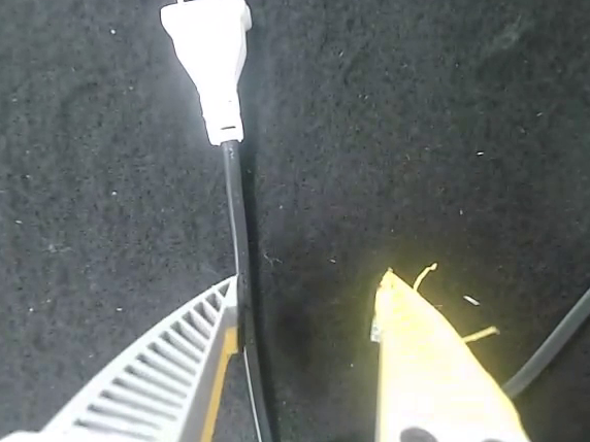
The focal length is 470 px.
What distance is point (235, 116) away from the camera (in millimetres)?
141

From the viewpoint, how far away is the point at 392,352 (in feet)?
0.328

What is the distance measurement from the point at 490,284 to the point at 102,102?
0.132 meters

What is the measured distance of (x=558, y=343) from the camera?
0.437ft

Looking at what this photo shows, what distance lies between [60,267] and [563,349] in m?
0.152

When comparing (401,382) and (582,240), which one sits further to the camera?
(582,240)

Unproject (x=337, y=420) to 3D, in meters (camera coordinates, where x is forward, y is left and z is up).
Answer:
(0.136, -0.012, -0.058)

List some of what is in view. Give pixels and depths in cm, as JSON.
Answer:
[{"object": "loose white plug", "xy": [211, 46], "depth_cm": 13.8}]

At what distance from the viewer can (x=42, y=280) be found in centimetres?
14.8

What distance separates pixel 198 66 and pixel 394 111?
60 millimetres

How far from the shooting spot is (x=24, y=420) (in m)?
0.145

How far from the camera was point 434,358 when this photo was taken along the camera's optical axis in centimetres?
9.7

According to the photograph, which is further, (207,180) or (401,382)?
(207,180)

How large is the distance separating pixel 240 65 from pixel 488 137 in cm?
7.7

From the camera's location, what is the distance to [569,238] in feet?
0.444

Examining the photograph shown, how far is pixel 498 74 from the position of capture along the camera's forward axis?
0.141m

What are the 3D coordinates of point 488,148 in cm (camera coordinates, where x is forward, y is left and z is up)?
(14.0, -5.7, 2.1)

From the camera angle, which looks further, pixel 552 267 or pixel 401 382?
pixel 552 267
